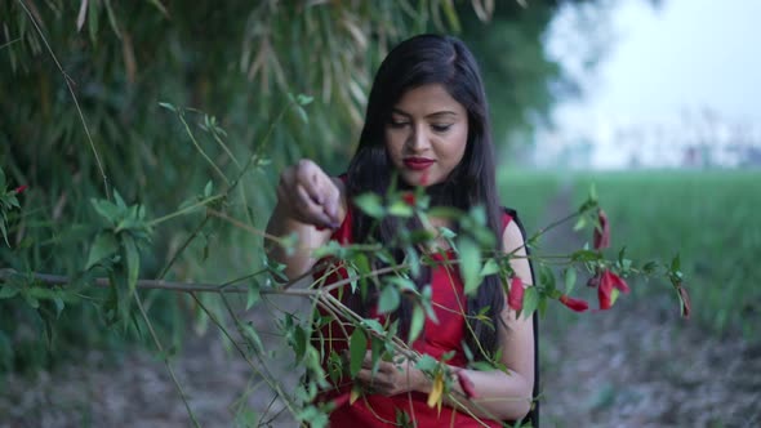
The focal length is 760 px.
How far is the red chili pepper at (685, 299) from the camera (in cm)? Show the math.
Edges: (682, 284), (688, 319)
Physical size ~ 4.7 cm
Size in the image = sqrt((688 - 682)**2 + (319 - 284)**2) = 36 px
Distance = focal length * physical size / size in the image = 760 * 4.7 / 36 = 99.2 cm
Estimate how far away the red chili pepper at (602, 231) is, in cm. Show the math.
Edges: (601, 208), (599, 250)
Physical size ~ 5.4 cm
Size in the image = sqrt((601 - 599)**2 + (250 - 208)**2) = 42 px
Distance = focal length * physical size / size in the image = 760 * 5.4 / 42 = 97.7 cm
